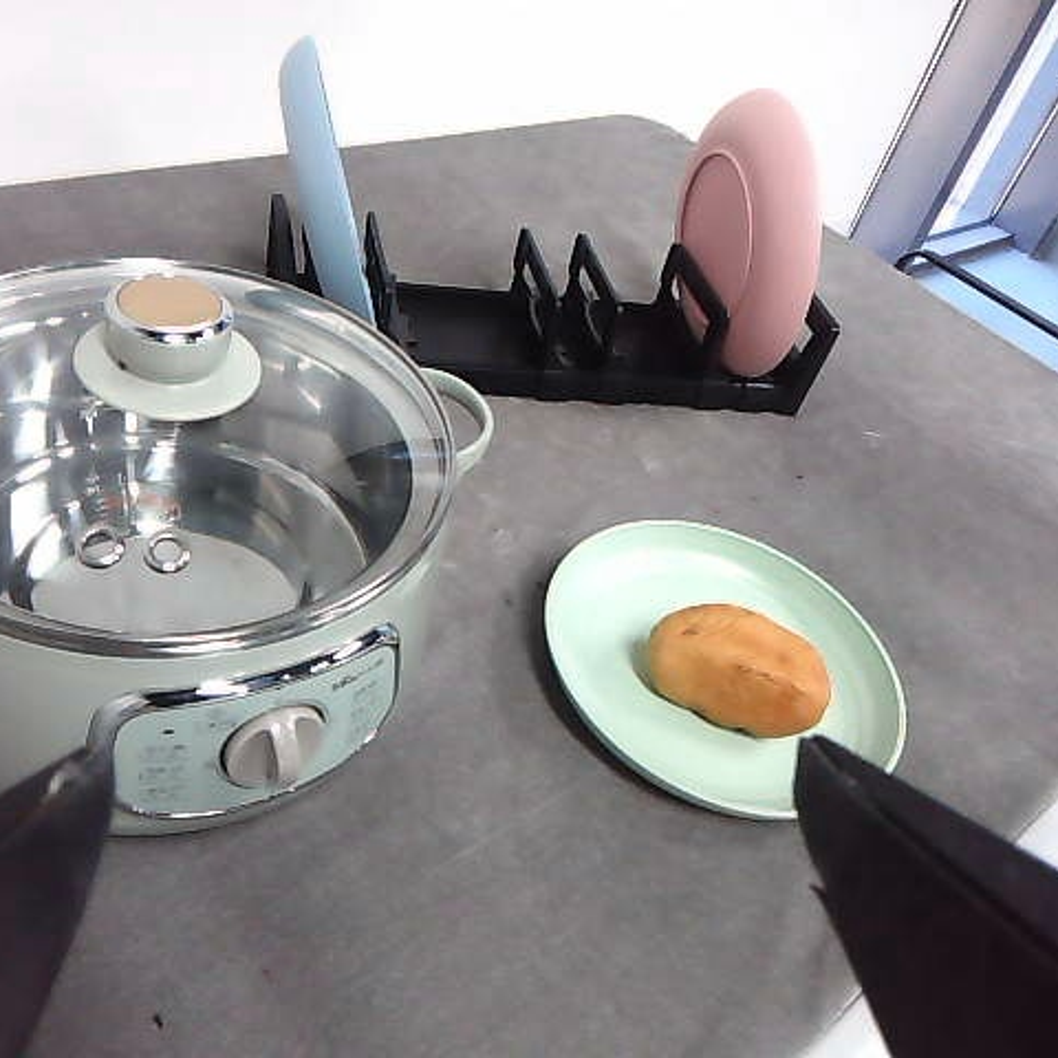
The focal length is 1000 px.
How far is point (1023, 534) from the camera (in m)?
0.73
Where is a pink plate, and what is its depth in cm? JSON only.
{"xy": [750, 214], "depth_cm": 66.4}
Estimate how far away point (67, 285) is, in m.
0.47
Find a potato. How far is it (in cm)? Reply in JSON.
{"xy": [726, 662], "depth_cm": 51.1}
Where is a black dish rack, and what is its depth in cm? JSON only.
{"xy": [523, 340], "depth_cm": 76.9}
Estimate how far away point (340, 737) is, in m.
0.40
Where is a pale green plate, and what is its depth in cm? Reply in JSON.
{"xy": [627, 574], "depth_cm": 60.6}
